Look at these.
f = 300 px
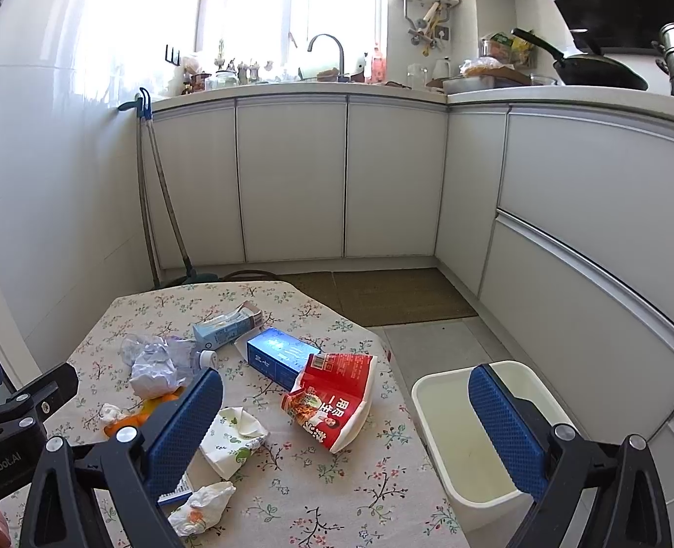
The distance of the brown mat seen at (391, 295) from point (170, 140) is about 1.037 meters.
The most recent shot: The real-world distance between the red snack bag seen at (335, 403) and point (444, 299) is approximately 0.872 meters.
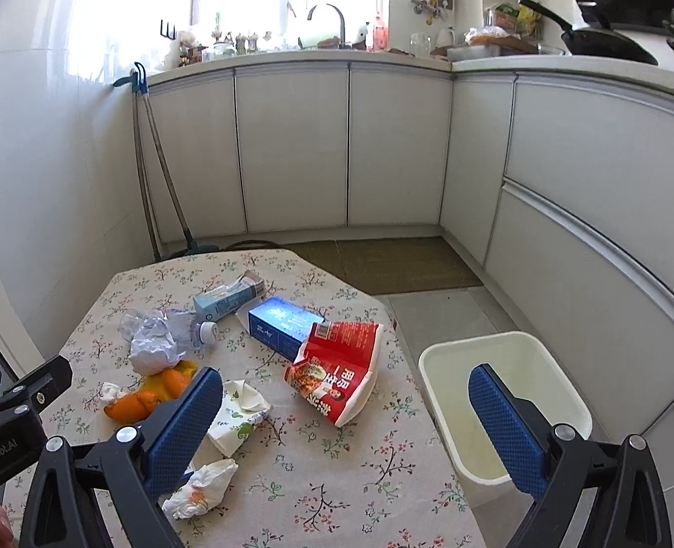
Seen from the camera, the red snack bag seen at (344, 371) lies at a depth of 0.348 meters.
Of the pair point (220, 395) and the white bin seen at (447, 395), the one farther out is the white bin seen at (447, 395).
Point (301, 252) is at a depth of 1.193 meters.
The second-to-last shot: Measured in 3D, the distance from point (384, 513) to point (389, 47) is 1.866 meters.
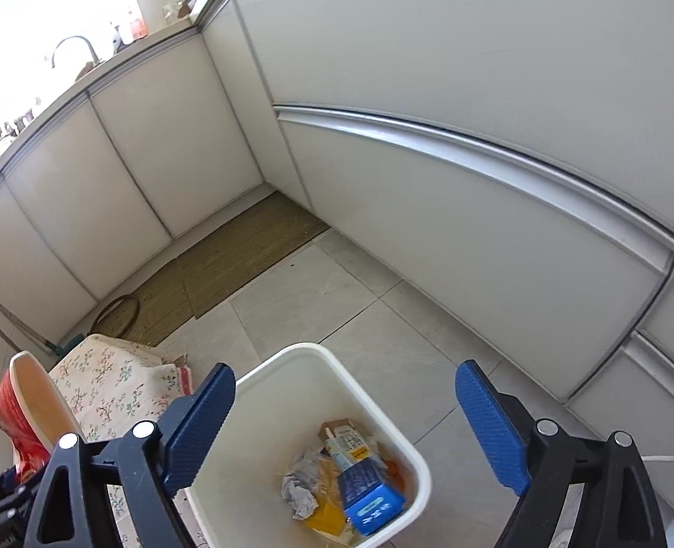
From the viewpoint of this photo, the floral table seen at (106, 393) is 0.358 meters away.
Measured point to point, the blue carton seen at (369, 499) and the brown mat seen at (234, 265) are 0.788 meters apart.
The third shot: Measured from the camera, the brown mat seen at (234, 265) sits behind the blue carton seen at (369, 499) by 0.652 meters.
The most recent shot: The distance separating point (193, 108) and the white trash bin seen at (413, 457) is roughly 1.043 meters.
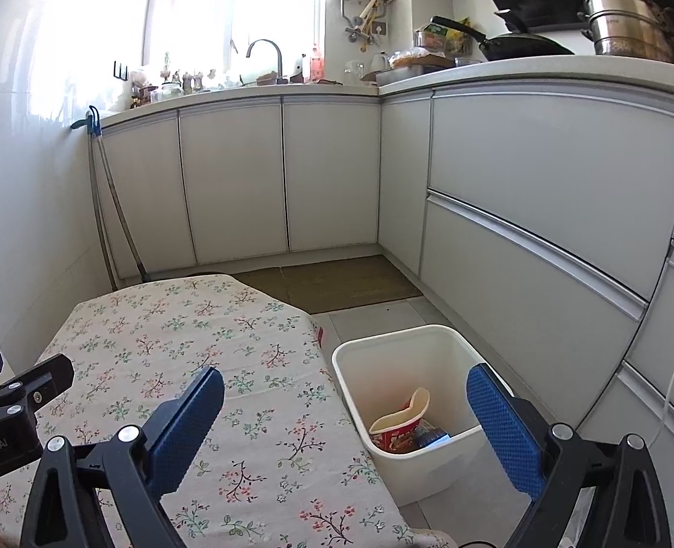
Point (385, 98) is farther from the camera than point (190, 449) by 0.978 meters.
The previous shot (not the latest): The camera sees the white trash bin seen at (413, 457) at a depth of 0.212 meters.
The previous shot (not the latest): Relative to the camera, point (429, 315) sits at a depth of 0.613 meters.
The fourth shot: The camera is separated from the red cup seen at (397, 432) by 0.432 meters.
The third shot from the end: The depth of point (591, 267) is 0.470 meters.
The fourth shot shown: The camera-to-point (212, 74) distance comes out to 1.337 meters.
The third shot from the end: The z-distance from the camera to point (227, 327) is 0.455 meters.
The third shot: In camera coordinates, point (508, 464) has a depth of 0.061 meters.
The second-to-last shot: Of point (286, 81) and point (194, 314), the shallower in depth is point (286, 81).
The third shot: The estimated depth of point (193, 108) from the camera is 0.792 meters.
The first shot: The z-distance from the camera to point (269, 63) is 1.345 meters.
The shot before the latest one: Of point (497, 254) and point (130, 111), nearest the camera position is point (497, 254).
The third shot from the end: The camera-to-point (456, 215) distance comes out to 1.093 meters.
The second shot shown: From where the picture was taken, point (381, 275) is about 1.055 meters away.
